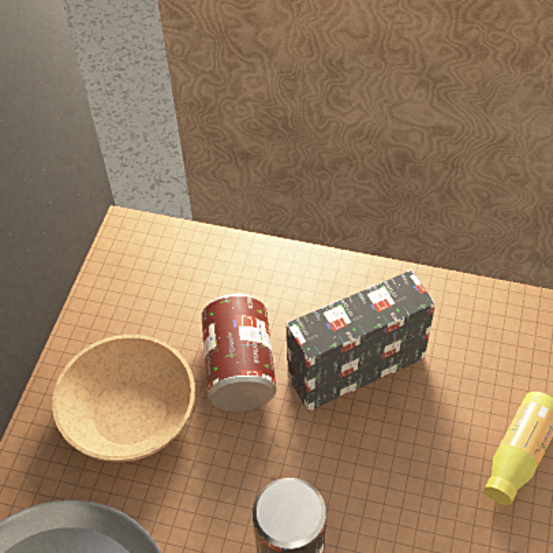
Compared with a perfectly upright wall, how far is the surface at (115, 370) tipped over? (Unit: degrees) About 52°
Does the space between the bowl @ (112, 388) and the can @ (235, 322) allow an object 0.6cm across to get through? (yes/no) Yes
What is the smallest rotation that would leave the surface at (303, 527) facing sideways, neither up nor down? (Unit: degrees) About 89°
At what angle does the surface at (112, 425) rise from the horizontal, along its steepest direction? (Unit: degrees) About 0°
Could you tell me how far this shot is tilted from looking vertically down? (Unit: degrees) About 36°
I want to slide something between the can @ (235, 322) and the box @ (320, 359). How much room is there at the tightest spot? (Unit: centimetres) About 1.5cm
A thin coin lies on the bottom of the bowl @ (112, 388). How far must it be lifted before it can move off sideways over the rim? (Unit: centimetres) About 3.9cm
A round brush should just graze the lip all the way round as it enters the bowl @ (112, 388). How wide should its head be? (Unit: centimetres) About 14.2cm
